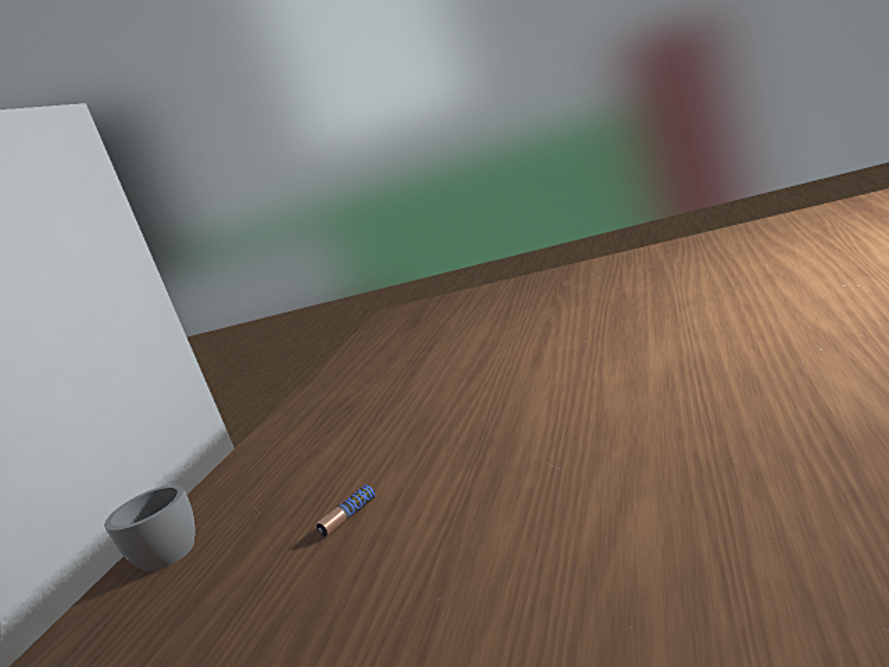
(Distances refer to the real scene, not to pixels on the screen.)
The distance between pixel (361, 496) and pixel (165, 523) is 12.8 cm.
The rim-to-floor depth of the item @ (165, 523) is 3.0 cm.
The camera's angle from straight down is 74°.
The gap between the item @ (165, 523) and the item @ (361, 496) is 9.6 cm.
